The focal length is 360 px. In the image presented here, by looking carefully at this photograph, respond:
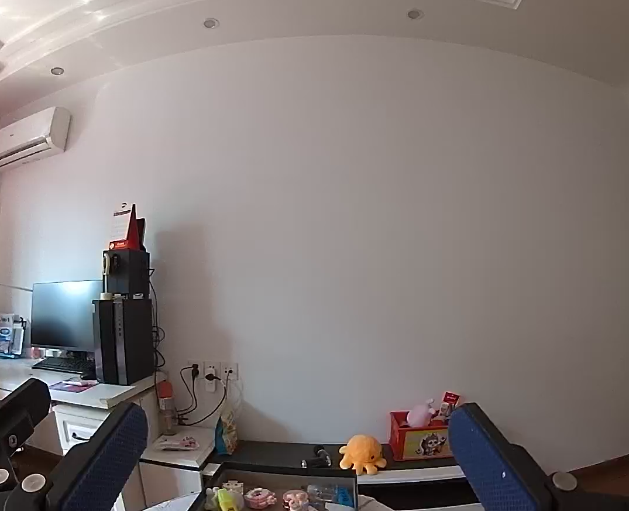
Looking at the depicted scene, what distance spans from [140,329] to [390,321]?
3.788 ft

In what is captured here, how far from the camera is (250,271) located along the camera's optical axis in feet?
5.557

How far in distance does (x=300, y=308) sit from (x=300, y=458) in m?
0.686

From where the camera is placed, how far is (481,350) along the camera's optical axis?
63.16 inches

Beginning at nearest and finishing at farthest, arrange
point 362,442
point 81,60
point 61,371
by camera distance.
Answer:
point 362,442, point 61,371, point 81,60

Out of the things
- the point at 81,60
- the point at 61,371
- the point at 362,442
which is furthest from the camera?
the point at 81,60

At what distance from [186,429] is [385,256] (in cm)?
127.0

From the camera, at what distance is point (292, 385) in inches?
63.56

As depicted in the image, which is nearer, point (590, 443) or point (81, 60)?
point (590, 443)

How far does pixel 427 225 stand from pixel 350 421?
101.0 centimetres

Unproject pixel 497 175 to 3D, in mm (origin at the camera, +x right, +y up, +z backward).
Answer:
(969, 452, -1724)

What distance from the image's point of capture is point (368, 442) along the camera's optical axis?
1.306 m

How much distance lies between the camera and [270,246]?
5.602 feet

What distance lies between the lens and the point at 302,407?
1.598 m

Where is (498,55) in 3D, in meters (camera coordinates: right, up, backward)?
(1.161, 1.305, -1.819)

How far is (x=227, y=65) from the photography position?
6.107ft

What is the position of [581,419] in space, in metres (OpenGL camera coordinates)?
(1.590, -0.876, -1.513)

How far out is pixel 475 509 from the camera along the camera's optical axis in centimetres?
111.8

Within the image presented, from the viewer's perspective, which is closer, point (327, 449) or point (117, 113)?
point (327, 449)

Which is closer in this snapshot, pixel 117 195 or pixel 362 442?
pixel 362 442

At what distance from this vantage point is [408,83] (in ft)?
5.922

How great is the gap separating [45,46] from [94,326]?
68.38 inches

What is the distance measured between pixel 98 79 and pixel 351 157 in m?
1.778
